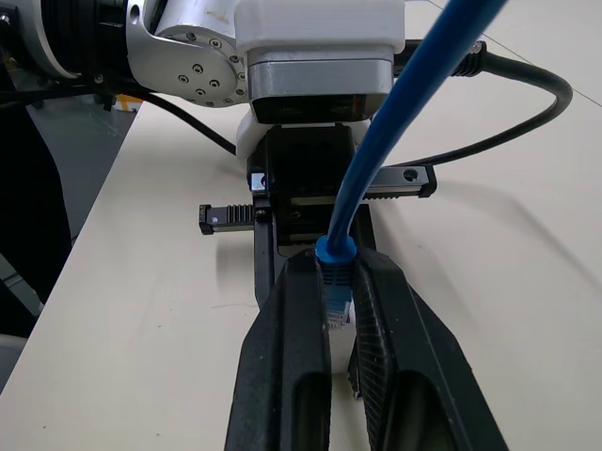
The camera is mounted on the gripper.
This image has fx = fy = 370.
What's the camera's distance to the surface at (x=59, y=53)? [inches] 7.2 inches
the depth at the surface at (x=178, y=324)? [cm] 17.0 centimeters
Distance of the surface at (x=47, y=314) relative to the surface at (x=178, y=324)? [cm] 6.6 centimeters
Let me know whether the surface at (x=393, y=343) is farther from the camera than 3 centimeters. yep
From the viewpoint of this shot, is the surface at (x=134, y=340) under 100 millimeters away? nope
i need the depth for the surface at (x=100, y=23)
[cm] 17.6 centimeters
